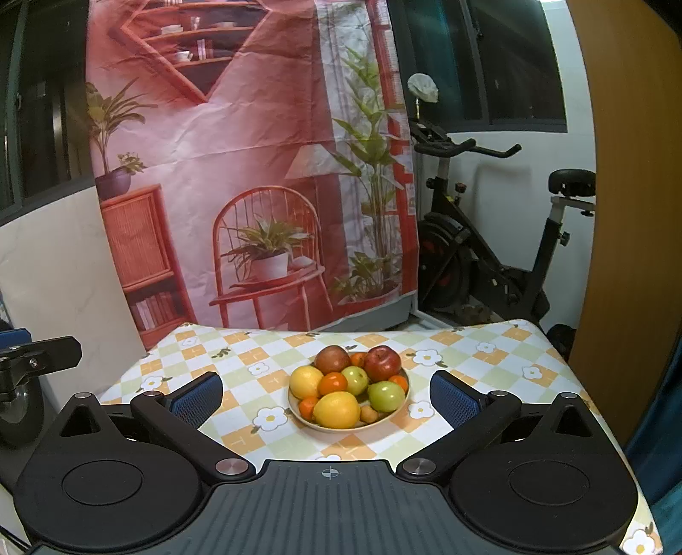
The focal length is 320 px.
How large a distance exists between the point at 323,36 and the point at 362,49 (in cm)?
18.5

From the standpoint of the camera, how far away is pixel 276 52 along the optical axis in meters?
0.872

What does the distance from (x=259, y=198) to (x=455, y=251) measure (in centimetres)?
87.6

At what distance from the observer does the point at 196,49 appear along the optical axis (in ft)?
2.434

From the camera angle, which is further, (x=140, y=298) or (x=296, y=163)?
(x=296, y=163)

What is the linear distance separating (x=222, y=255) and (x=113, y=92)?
69.5cm

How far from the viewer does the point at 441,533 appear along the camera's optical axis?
0.128 ft

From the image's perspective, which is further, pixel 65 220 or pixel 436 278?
pixel 436 278

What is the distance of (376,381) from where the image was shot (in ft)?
1.598

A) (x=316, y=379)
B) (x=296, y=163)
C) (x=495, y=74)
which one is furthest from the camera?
(x=495, y=74)

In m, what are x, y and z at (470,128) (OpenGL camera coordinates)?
(0.780, 0.927, -1.429)

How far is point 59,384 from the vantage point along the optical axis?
1.039 meters

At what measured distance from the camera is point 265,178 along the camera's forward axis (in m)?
1.024

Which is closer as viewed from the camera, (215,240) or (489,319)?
(215,240)

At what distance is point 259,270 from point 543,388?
3.126 feet

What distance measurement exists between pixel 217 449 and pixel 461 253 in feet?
4.754

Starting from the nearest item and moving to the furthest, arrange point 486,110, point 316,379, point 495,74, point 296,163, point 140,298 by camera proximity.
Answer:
point 316,379, point 140,298, point 296,163, point 495,74, point 486,110

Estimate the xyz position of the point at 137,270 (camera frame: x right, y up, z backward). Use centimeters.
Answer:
(-60.8, 9.0, -88.6)

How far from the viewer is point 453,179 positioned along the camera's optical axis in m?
1.540

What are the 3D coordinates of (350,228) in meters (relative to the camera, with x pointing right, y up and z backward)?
(0.092, 0.284, -1.262)

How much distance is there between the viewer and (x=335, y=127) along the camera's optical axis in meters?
1.088

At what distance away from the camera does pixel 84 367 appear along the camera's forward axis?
110.3cm

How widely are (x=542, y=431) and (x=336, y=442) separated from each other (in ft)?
1.293
